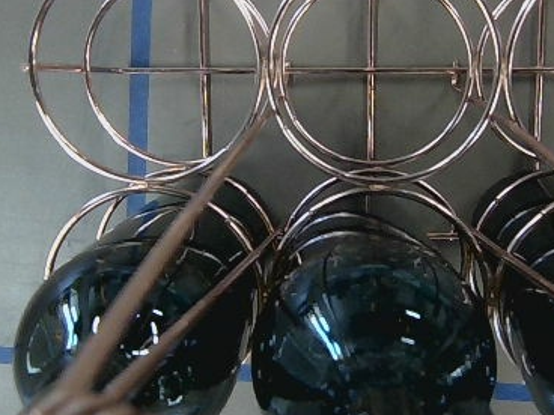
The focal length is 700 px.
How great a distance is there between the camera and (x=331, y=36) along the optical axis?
14.10 inches

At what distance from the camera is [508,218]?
29.6 centimetres

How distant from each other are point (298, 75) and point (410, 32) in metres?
0.062

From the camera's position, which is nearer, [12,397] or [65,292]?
[65,292]

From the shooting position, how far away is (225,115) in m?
0.373

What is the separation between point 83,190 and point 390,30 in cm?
18.7

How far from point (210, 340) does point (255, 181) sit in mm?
165

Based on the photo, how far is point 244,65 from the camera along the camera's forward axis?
14.45 inches

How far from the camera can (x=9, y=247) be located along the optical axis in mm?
401

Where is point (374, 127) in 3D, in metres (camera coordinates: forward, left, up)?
(0.363, -0.051, 0.043)

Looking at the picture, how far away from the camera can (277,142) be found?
37.2cm

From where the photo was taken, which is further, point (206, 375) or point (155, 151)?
point (155, 151)

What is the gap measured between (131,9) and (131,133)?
2.55 inches

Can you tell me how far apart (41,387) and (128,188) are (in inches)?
6.61

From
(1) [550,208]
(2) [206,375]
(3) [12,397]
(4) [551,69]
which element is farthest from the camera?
(3) [12,397]

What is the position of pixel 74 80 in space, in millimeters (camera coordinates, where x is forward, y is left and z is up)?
(380, 107, 68)

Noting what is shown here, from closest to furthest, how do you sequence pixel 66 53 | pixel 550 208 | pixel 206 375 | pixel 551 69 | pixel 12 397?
1. pixel 206 375
2. pixel 550 208
3. pixel 551 69
4. pixel 66 53
5. pixel 12 397

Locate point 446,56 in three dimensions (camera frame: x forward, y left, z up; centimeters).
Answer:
(35.2, -8.8, 7.9)

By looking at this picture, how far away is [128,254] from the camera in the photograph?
0.746 feet

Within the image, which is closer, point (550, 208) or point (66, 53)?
point (550, 208)

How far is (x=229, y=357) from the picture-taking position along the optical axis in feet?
0.764

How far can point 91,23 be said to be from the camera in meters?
0.373

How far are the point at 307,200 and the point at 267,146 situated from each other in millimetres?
36
